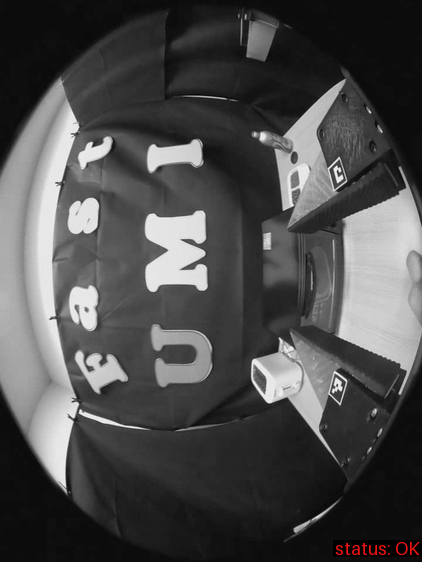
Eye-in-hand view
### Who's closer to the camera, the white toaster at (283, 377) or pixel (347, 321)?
pixel (347, 321)

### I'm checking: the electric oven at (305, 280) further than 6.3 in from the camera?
yes

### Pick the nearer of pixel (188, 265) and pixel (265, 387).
pixel (265, 387)

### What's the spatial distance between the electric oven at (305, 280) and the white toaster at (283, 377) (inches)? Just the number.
15

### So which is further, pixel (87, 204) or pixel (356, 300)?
pixel (87, 204)

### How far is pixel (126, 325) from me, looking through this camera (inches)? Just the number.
28

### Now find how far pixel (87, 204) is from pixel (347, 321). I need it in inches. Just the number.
48

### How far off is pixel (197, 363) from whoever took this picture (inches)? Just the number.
30

